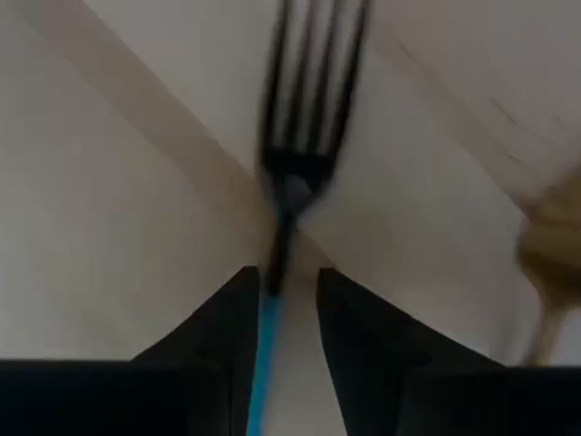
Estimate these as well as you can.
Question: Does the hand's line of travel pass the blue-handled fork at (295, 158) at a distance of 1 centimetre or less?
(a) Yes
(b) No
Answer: b

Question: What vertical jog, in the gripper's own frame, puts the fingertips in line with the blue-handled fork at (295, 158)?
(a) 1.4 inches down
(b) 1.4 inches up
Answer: b

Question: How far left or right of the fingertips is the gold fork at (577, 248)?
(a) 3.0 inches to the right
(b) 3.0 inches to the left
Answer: a

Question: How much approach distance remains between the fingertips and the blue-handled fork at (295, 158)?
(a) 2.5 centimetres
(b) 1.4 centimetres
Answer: b

